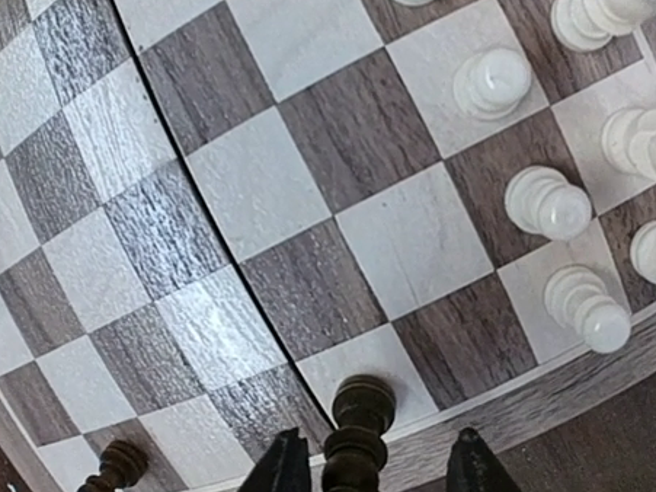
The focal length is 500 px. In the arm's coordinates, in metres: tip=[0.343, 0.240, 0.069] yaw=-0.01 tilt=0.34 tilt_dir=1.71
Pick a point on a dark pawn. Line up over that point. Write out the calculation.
Dark pawn: at (364, 402)
Spot straight below the gripper: (377, 448)
Error right in the picture ≈ -0.004 m
Error up in the picture ≈ 0.000 m
Picture right, in the arm's axes = (cos(yaw), sin(yaw)) = (cos(-0.01), sin(-0.01)) = (1.000, -0.010)
Picture up, in the arm's axes = (-sin(yaw), cos(yaw)) = (0.010, 1.000)
Move = error right * picture right + error up * picture up = -0.004 * (1.000, -0.010) + 0.000 * (0.010, 1.000) = (-0.004, 0.000) m
New position = tip + move = (0.343, 0.240) + (-0.004, 0.000) = (0.339, 0.240) m
Distance to move = sqrt((-0.004)^2 + 0.000^2) = 0.004 m
Lined up to begin with (within 0.02 m)? 0.004 < 0.02, so yes
